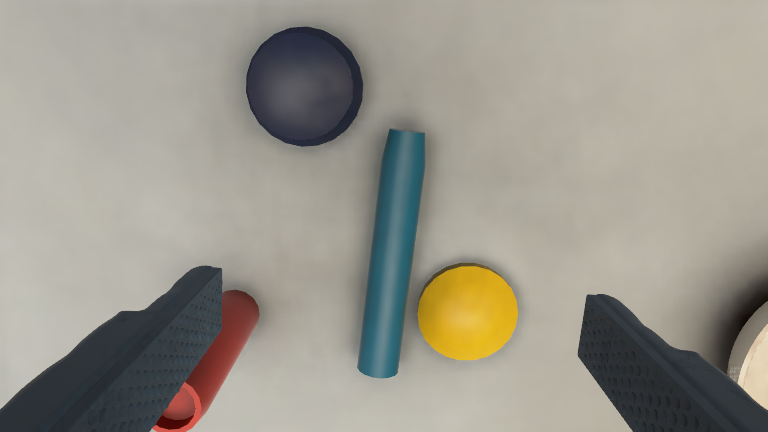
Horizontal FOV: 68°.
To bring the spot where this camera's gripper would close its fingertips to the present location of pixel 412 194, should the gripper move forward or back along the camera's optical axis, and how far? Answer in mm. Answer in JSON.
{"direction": "forward", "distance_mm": 43}

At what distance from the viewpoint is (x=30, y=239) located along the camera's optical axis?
273 mm

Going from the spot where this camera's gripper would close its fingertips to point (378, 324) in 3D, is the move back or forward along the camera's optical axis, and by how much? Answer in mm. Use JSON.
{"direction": "forward", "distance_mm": 55}

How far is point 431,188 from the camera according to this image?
26.7 cm

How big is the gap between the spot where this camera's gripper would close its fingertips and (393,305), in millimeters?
54

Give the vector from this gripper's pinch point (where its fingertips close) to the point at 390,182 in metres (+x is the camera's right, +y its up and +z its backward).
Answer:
(-0.004, 0.049, -0.042)

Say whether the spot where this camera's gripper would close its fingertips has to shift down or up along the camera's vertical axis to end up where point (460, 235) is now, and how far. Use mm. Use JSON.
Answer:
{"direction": "up", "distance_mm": 25}

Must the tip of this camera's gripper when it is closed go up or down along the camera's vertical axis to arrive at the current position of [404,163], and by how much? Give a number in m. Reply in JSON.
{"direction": "up", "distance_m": 0.057}

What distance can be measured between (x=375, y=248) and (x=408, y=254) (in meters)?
0.015

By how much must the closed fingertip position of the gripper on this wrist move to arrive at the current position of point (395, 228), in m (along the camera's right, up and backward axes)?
(-0.002, 0.029, -0.045)

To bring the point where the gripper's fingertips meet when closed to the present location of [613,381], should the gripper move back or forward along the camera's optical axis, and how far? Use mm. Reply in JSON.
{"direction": "back", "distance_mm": 31}

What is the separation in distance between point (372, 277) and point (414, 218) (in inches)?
1.31

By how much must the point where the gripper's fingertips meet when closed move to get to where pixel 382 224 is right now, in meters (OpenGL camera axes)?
(-0.007, 0.031, -0.047)

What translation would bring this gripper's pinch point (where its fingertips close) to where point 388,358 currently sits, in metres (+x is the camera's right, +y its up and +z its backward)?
(-0.005, -0.031, -0.059)

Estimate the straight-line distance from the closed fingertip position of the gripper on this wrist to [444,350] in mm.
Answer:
79

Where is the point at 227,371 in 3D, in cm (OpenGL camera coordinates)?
(-6.2, -6.1, -22.6)

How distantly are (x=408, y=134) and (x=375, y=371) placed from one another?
110 millimetres

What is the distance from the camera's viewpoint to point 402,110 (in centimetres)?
25.9

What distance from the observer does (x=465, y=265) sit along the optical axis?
270 millimetres

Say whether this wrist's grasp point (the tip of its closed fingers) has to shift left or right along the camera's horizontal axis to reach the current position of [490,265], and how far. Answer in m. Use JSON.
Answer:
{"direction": "right", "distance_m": 0.044}
